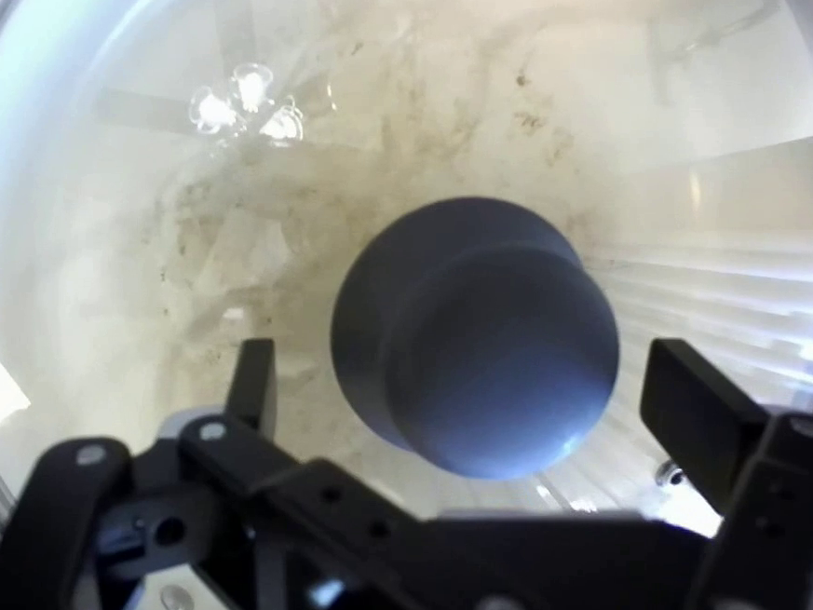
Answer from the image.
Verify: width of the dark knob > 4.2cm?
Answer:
Yep
